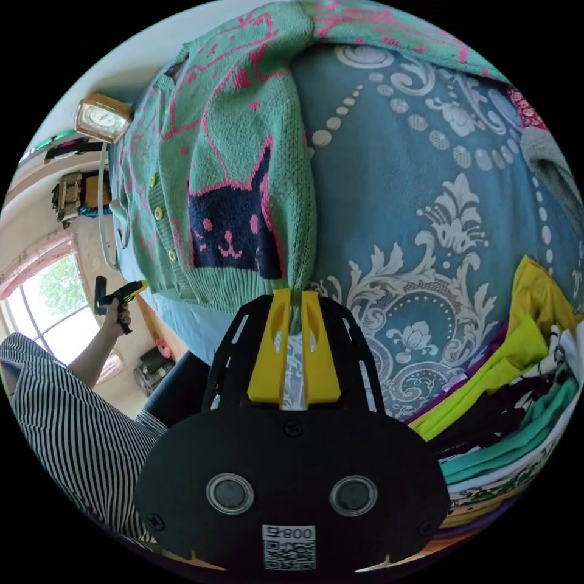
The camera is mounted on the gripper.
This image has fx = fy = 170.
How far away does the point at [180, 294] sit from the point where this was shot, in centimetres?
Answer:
Approx. 37.7 centimetres
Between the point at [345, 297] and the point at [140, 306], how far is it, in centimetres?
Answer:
Approx. 449.0 centimetres
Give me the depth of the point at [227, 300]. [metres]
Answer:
Approx. 0.299 metres
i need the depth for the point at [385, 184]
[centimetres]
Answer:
Approx. 13.4 centimetres
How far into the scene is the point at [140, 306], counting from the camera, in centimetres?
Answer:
Approx. 294.2 centimetres
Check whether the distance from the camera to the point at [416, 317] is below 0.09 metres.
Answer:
No
